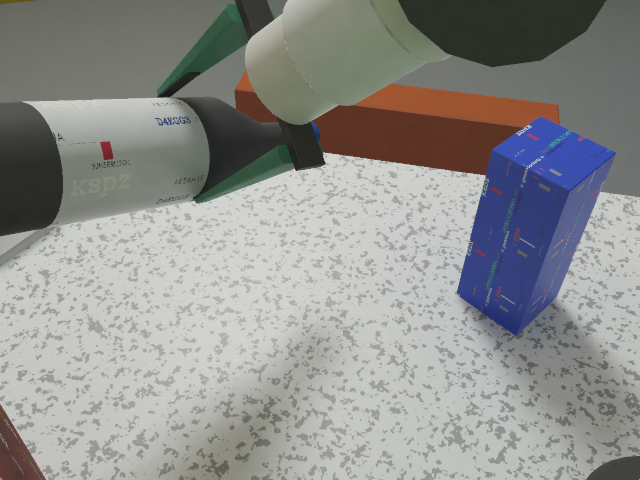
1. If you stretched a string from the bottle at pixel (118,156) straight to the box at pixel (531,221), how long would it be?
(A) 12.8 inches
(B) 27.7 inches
(A)
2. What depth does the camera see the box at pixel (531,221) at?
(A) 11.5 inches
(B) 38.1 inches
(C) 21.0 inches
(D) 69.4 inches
(C)
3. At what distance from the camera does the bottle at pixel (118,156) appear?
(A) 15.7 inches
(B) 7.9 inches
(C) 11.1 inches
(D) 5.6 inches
(A)
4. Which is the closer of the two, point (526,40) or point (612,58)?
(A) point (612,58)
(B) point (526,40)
(B)
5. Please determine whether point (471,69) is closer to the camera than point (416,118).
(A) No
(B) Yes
(A)
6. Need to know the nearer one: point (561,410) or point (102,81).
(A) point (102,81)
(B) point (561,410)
(B)
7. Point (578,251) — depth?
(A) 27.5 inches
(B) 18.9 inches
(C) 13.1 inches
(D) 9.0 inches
(A)
